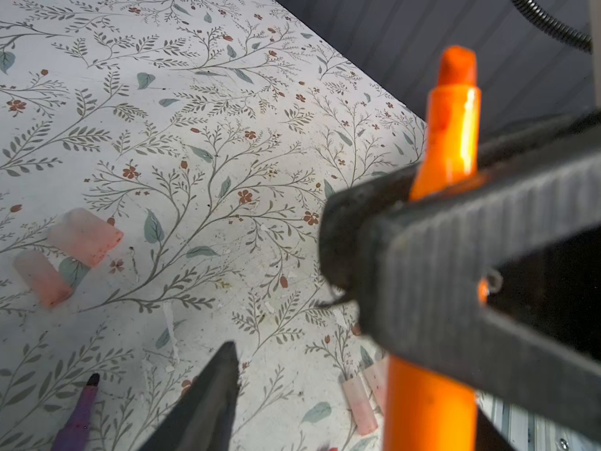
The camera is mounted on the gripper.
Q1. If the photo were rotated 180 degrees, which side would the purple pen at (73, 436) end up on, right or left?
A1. right

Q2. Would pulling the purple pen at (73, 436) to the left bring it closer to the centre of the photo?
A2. no

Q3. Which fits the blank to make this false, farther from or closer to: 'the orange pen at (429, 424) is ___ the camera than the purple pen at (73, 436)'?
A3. farther from

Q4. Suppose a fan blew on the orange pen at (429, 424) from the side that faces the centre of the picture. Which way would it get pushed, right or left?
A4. right

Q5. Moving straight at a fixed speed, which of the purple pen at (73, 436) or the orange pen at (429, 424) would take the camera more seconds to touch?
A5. the purple pen

